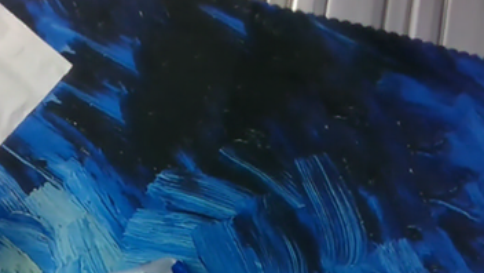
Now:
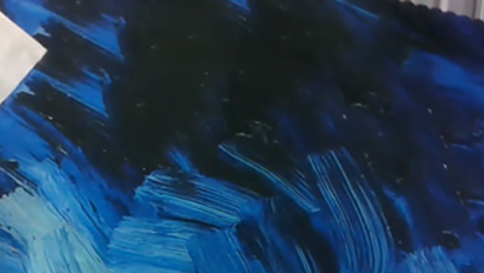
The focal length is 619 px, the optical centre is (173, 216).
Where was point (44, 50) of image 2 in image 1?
[70, 65]
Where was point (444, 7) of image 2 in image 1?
[412, 35]
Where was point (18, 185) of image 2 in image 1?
[47, 180]
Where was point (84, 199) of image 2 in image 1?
[103, 193]
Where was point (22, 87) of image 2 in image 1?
[51, 96]
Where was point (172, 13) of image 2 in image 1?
[181, 35]
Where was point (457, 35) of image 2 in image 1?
[423, 58]
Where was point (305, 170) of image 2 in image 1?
[293, 172]
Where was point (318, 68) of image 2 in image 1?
[304, 85]
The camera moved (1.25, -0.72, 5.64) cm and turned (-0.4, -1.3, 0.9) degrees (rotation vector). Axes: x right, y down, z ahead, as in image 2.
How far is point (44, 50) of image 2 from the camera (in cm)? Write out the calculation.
In image 1: (70, 65)
Lens distortion: small
With the camera's turn undone = (70, 65) rotated by (0.4, 1.3, -0.9) degrees = (82, 62)
Shift in x = 82 - 44 = 38 px
Pixels from centre = 82 - 173 = -91 px
Depth = (focal length · move right - pixels from centre · move ahead) / shift = (619 · 1.25 - (-91) · 5.64) / 38 = (773.75 - (-513.24)) / 38 = 1286.99 / 38 = 33.9 cm
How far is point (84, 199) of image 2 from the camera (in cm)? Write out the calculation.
In image 1: (103, 193)
Lens distortion: small
With the camera's turn undone = (103, 193) rotated by (0.4, 1.3, -0.9) degrees = (117, 190)
Shift in x = 117 - 84 = 33 px
Pixels from centre = 117 - 173 = -56 px
Depth = (focal length · move right - pixels from centre · move ahead) / shift = (619 · 1.25 - (-56) · 5.64) / 33 = (773.75 - (-315.84)) / 33 = 1089.59 / 33 = 33.0 cm
